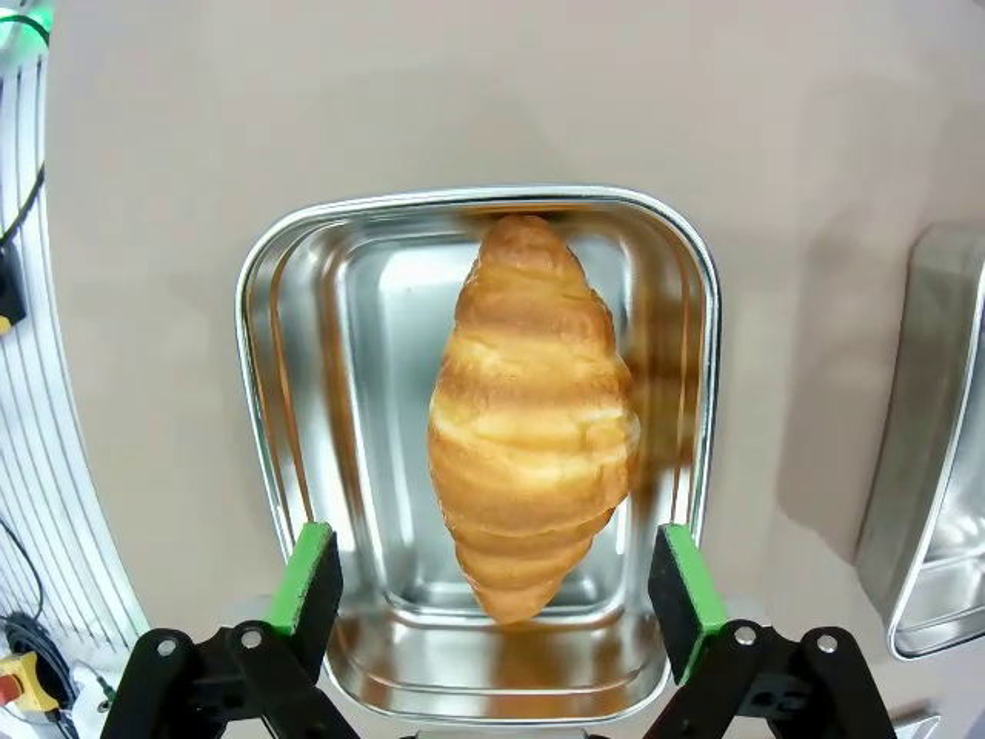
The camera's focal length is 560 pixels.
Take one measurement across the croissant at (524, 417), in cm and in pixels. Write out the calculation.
True size: about 6.3 cm
Edges: (428, 435), (631, 399)
Size in the image = sqrt((631 - 428)^2 + (435 - 399)^2) = 206 px
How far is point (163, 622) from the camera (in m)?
0.259
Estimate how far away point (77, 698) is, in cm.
44.6
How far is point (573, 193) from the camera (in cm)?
12.6
